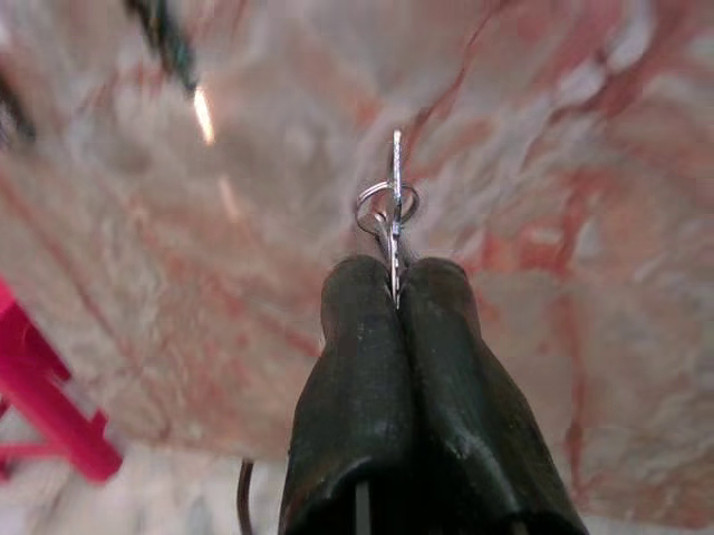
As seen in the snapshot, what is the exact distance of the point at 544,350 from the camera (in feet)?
1.375

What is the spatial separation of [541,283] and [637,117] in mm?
145

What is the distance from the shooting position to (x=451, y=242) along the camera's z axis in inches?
14.92

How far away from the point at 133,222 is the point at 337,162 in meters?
0.248

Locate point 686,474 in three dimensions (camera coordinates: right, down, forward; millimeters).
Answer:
(336, 213, 464)

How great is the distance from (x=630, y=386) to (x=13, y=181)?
666 mm

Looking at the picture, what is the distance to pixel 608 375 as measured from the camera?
16.40 inches

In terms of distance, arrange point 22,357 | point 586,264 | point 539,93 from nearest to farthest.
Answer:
point 539,93 → point 586,264 → point 22,357

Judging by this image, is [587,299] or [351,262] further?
[587,299]

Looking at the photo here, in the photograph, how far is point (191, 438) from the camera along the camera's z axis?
28.41 inches

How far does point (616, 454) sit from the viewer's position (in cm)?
47.6

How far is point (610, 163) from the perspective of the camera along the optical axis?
1.014 feet

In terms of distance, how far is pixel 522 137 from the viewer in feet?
1.034

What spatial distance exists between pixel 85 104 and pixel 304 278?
0.252 metres

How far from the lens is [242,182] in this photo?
1.325 ft

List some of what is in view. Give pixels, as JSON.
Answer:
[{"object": "keys", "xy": [389, 206]}]

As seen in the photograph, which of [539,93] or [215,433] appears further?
[215,433]

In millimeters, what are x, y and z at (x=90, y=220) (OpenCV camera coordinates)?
(-295, -52, 490)
